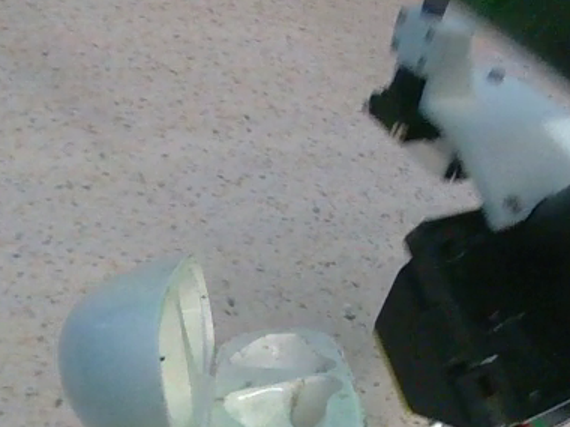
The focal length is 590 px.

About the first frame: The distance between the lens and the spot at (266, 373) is 7.9 cm.
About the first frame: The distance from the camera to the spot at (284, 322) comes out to 30.0 cm.
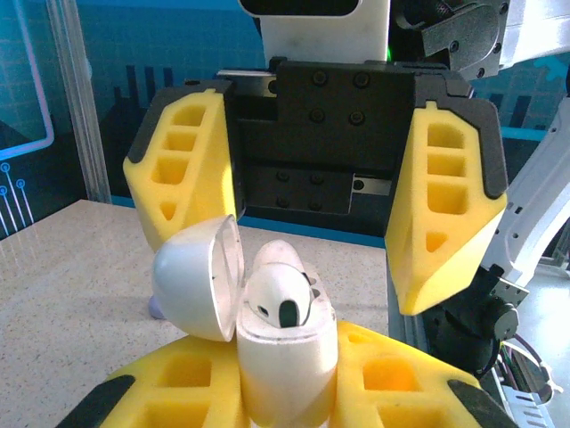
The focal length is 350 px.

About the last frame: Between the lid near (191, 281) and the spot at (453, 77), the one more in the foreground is the lid near (191, 281).
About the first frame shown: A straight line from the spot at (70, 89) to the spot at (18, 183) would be 8.3 cm long.
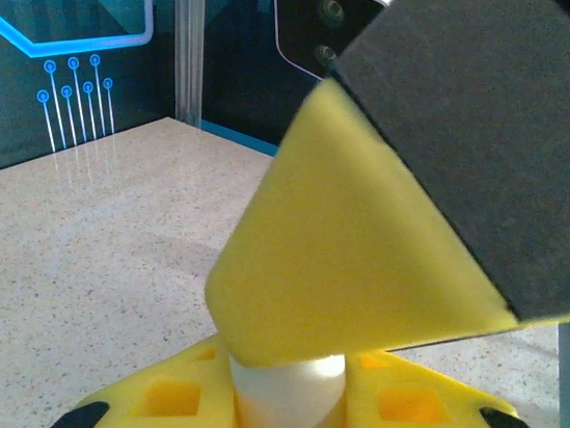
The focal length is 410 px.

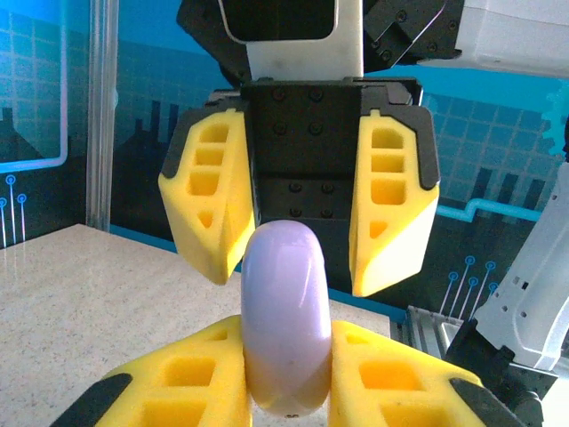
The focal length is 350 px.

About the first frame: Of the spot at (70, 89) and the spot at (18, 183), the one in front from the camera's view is the spot at (18, 183).
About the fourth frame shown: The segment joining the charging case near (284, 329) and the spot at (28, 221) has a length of 77.9 cm.
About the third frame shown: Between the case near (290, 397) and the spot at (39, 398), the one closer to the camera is the case near (290, 397).
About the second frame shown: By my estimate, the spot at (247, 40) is 64.7 cm from the camera.
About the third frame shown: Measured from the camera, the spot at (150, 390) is 6.7 cm away.
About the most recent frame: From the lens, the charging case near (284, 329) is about 6.9 cm away.
